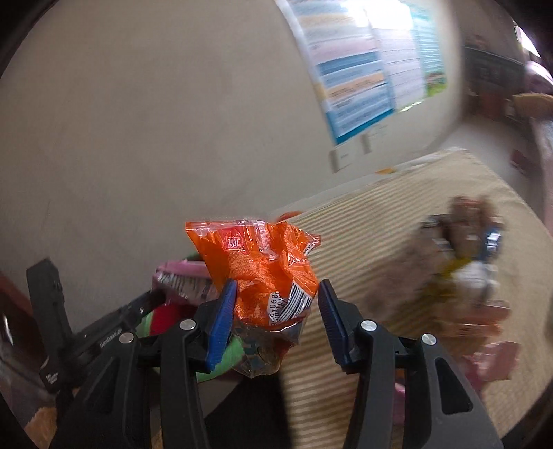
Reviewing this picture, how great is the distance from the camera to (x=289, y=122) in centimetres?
54.0

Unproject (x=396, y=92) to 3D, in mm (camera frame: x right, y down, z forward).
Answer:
(520, -607, 660)

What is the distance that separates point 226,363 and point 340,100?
746 mm

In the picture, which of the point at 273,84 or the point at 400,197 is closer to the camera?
the point at 400,197

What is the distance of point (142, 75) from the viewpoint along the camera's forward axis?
29.8cm

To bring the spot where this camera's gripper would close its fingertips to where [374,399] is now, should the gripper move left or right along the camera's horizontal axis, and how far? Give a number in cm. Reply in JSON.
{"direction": "right", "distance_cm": 2.7}

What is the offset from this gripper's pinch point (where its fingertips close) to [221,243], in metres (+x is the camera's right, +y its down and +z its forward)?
(-0.041, -0.029, 0.023)

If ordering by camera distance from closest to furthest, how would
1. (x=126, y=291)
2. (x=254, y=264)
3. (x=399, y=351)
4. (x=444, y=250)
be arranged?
(x=399, y=351) < (x=254, y=264) < (x=444, y=250) < (x=126, y=291)

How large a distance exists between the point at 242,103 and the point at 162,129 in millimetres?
203

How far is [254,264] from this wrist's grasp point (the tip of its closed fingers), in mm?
24

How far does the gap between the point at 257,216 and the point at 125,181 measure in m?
0.40

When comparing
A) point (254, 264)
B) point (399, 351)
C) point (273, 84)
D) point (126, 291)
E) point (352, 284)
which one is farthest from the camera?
point (126, 291)

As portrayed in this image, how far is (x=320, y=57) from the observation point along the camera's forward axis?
461 millimetres

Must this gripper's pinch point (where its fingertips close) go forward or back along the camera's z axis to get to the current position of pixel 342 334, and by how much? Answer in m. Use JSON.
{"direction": "back", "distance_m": 0.053}

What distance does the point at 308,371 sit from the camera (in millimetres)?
218

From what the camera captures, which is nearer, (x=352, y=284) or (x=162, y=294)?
(x=162, y=294)

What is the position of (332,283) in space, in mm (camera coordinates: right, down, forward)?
(80, 71, 291)

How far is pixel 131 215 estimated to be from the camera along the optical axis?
45.2 centimetres

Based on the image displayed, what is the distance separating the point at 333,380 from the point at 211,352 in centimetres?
20.5

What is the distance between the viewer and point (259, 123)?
503mm

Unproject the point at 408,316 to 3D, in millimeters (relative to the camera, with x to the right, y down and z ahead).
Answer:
(165, 104, 215)

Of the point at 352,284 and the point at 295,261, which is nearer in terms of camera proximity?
the point at 295,261

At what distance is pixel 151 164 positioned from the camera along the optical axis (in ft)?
1.39

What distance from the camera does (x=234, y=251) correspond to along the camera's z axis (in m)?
0.15

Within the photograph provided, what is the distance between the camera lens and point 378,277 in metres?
0.27

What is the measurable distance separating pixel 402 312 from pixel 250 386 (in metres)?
0.23

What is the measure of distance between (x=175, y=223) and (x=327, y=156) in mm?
516
